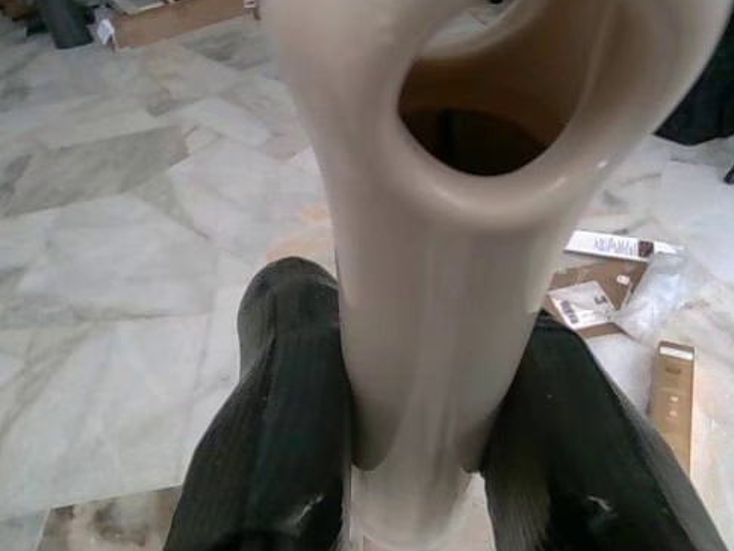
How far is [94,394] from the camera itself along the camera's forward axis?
100.7 centimetres

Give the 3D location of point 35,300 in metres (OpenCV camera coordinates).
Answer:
(-0.640, 0.048, 1.186)

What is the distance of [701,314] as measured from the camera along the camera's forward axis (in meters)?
1.021

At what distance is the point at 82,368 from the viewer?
3.436 ft

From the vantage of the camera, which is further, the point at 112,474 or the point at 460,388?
the point at 112,474

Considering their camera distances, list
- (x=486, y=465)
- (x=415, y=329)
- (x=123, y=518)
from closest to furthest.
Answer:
(x=415, y=329) < (x=486, y=465) < (x=123, y=518)

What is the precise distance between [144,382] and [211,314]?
6.68 inches

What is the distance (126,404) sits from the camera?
985 millimetres

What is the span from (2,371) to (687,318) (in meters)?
1.165

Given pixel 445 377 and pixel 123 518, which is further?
pixel 123 518

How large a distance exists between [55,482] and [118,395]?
0.156 metres

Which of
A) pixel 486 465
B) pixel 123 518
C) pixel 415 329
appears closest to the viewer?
pixel 415 329

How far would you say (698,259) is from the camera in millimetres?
1118

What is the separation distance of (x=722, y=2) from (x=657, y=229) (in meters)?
1.242

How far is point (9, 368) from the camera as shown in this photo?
3.487 feet

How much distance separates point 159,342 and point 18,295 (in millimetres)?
352

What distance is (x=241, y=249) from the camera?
124.7 cm

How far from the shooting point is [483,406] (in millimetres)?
73

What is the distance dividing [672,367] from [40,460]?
0.951m

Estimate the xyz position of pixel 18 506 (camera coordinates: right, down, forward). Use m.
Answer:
(-0.496, 0.329, 0.877)

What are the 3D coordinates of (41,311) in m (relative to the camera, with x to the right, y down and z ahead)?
(-0.616, 0.067, 1.163)

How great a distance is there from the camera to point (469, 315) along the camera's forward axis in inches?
2.38

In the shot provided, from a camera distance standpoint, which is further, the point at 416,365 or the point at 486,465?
the point at 486,465
